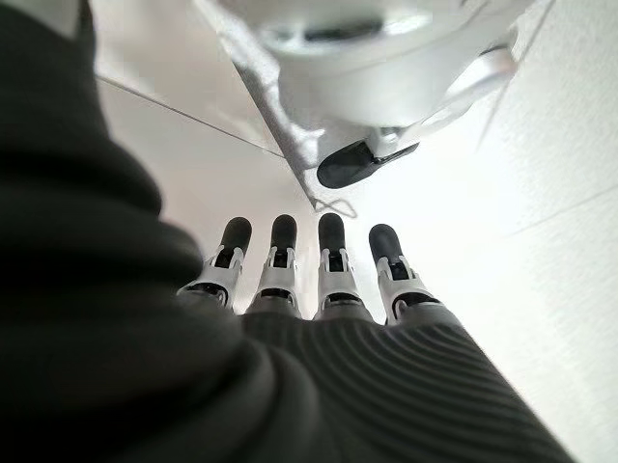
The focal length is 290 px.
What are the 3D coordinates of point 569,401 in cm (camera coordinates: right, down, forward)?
(46.4, 27.5, 45.3)

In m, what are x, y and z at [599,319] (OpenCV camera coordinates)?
(0.495, 0.136, 0.439)

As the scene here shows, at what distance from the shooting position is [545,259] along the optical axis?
0.454 meters

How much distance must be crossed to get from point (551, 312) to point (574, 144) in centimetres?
26.4

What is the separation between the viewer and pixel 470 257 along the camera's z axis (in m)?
0.484

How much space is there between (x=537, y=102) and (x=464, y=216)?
0.652 ft

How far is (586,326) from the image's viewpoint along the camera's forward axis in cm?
44.5

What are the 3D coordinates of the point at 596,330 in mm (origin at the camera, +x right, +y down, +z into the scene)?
(493, 153, 441)

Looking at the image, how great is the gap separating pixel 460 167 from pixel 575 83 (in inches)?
7.71

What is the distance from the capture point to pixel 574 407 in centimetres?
45.1

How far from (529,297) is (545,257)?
2.74 inches

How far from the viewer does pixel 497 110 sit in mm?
453

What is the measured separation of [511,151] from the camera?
0.454 meters

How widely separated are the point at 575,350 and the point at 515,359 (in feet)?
0.289

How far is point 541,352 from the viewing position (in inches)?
18.30

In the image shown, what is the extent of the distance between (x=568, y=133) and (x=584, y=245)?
17.4 centimetres

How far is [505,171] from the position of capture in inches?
18.05

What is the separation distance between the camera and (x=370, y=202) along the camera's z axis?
20.38 inches
